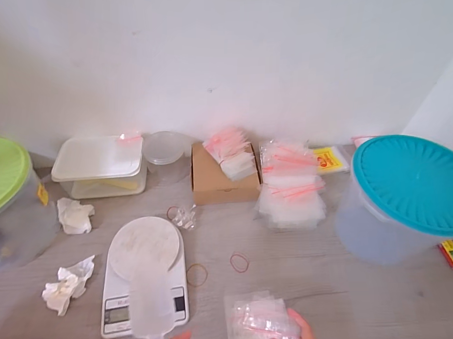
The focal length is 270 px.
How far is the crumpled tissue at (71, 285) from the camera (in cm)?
51.5
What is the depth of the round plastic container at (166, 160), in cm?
68.5
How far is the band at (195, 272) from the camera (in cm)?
53.7
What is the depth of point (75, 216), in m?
0.586
